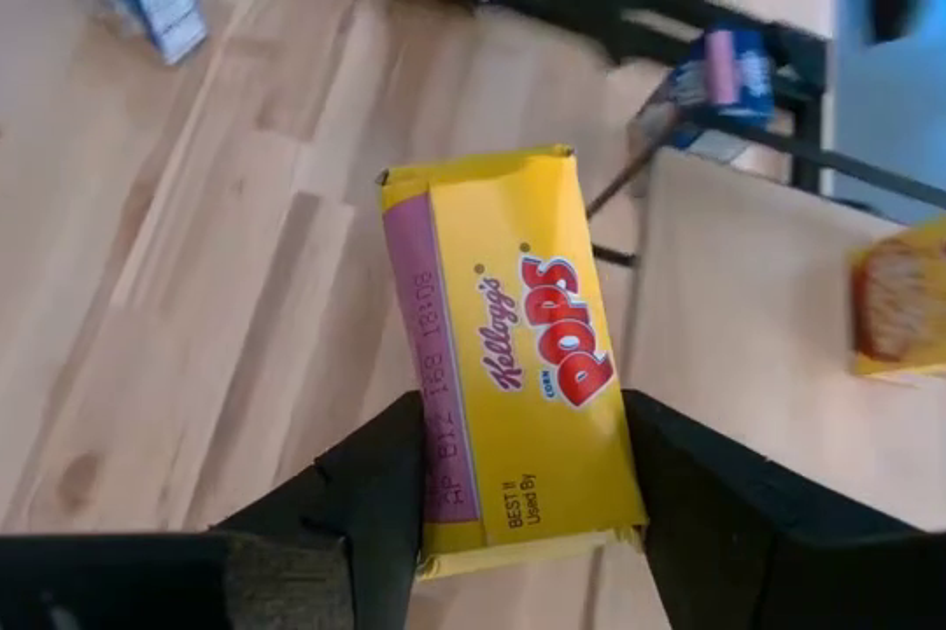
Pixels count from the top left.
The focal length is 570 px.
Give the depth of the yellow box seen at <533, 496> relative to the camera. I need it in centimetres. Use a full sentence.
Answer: Looking through the camera, the yellow box seen at <533, 496> is about 8.5 centimetres away.
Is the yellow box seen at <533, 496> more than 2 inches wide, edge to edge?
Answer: No
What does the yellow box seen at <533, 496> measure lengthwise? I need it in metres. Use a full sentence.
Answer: Measured end to end, the yellow box seen at <533, 496> is approximately 0.069 metres.
